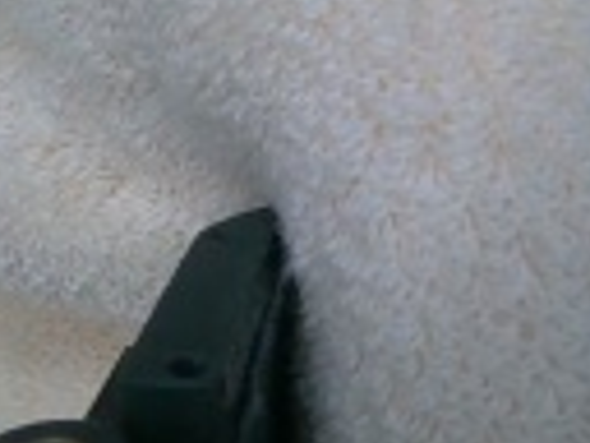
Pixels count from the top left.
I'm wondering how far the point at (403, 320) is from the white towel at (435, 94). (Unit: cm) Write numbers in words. two centimetres
